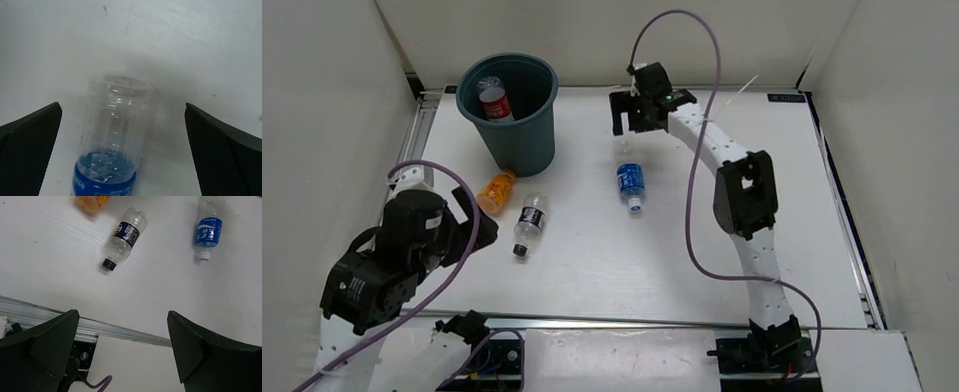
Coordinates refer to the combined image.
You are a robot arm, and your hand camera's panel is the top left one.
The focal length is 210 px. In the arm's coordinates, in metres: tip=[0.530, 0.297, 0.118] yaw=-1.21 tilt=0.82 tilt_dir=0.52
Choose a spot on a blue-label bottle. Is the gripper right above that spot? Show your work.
Blue-label bottle: pixel (115, 132)
Where the gripper would land: (139, 91)
Gap right in the picture ≈ -0.031 m
Gap up in the picture ≈ -0.053 m
Picture right, in the arm's axes = (cos(yaw), sin(yaw)) = (cos(-1.21), sin(-1.21)) = (0.353, -0.936)
Picture up, in the arm's axes = (-sin(yaw), cos(yaw)) = (0.936, 0.353)
Move = gap right × picture right + gap up × picture up = -0.031 × (0.353, -0.936) + (-0.053) × (0.936, 0.353) = (-0.061, 0.010) m
Goal = tip + move = (0.530, 0.297) + (-0.061, 0.010) = (0.469, 0.307) m
Distance to move = √((-0.061)² + 0.010²) = 0.062 m
Lined up (within 0.02 m)? 0.062 ≥ 0.02, so no
